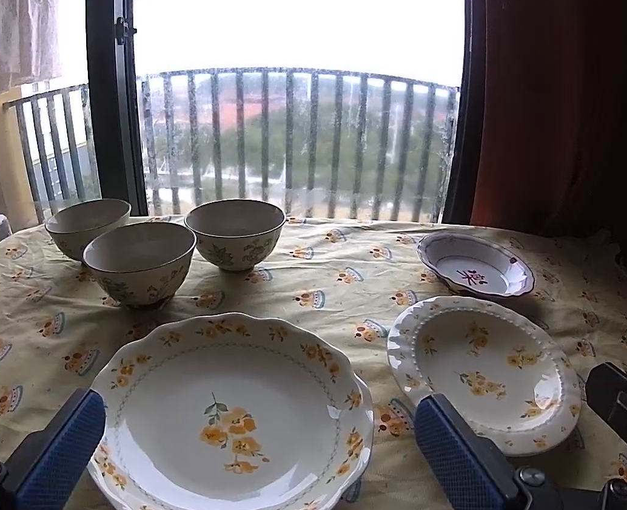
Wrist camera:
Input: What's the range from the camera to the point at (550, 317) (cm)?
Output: 43.0
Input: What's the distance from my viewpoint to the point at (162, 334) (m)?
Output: 0.305
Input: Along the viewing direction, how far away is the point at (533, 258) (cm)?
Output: 59.0
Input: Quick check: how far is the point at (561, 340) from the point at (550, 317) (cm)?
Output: 4.7
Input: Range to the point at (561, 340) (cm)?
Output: 38.9
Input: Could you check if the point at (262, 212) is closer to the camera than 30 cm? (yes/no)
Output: No
